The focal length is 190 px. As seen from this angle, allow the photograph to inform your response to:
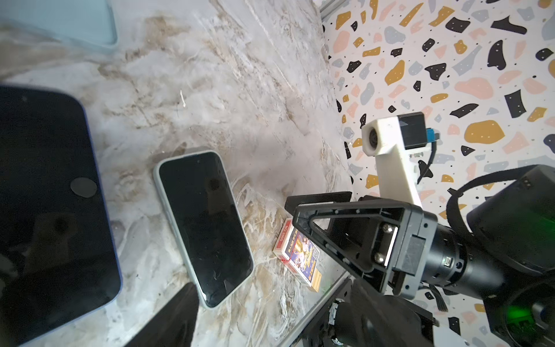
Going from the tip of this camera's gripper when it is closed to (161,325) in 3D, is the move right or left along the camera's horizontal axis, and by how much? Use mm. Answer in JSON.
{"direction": "left", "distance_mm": 38}

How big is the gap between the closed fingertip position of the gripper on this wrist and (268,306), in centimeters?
19.9

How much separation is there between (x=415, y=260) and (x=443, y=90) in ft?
1.855

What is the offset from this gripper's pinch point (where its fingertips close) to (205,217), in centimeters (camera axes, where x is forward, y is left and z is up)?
(11.2, 7.3, 1.4)

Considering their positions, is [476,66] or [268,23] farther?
[476,66]

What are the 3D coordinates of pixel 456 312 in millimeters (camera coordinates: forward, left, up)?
(489, -460, -309)

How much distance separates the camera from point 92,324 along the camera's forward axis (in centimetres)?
14.1

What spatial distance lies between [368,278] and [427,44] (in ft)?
2.119

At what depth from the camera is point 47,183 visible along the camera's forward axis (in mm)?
133

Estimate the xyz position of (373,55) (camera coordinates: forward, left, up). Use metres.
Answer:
(0.598, -0.306, 0.359)

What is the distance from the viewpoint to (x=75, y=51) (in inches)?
6.29

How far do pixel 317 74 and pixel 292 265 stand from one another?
460 millimetres

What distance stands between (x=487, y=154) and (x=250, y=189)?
0.581 meters

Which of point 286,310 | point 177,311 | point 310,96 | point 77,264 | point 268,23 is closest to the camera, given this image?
point 177,311

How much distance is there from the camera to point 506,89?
0.442m

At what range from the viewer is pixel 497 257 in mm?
159

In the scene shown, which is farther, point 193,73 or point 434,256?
point 193,73

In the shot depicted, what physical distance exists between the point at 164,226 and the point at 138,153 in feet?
0.221

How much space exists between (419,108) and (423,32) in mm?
186

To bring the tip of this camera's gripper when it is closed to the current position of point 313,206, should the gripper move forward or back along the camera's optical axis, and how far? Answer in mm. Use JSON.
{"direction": "forward", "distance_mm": 65}

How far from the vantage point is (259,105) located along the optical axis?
32.2cm

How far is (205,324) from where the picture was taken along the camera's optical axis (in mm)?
198

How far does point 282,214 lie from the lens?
316 millimetres

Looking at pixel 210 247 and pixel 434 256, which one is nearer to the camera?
pixel 434 256

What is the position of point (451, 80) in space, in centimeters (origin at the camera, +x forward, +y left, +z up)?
(49.6, -45.1, 24.0)

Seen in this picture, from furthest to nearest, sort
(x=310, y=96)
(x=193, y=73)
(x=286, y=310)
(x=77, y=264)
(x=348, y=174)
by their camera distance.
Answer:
(x=348, y=174) → (x=310, y=96) → (x=286, y=310) → (x=193, y=73) → (x=77, y=264)

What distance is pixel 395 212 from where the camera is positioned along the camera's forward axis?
14.7 centimetres
